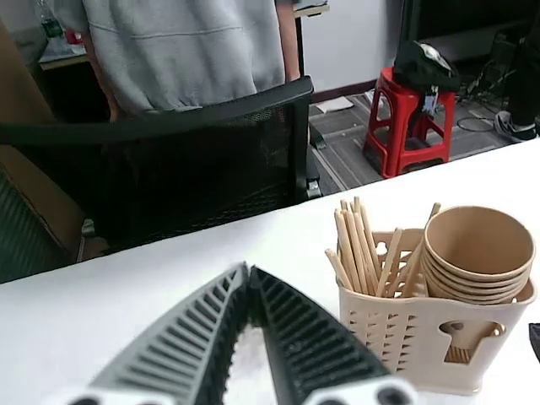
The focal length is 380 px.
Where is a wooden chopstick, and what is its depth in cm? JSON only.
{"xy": [338, 267], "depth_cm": 30.9}
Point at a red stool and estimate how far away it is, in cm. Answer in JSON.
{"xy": [403, 100], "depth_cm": 148.1}
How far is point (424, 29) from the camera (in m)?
2.067
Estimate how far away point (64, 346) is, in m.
0.468
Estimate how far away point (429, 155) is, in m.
1.720
